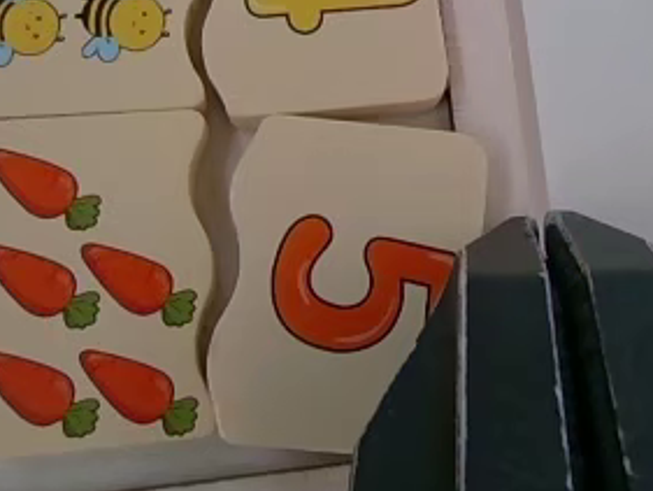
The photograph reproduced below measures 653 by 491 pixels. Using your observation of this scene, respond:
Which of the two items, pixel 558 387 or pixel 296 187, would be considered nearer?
pixel 558 387

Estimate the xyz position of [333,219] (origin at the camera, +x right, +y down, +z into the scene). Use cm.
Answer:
(0.1, -0.3, 10.1)

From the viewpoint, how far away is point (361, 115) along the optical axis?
0.343 ft

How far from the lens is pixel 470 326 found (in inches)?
3.15

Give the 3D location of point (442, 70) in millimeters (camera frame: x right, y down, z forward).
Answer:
(13, -20, 103)

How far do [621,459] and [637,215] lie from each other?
1.85 inches

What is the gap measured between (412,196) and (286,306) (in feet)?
0.06

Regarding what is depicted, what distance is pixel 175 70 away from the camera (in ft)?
0.34

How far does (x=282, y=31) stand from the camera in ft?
0.34

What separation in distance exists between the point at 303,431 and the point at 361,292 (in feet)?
0.05

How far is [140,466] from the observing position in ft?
0.32

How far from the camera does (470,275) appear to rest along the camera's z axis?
0.290 feet

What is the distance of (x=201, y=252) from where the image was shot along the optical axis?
99 mm

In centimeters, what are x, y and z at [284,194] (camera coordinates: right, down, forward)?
(-0.4, -0.6, 10.1)

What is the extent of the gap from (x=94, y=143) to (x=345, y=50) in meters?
0.03

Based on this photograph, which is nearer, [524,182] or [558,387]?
[558,387]

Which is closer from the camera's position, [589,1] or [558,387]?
[558,387]

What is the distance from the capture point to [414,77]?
4.03 inches

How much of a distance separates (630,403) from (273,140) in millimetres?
52

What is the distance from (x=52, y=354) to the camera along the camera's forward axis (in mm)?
97
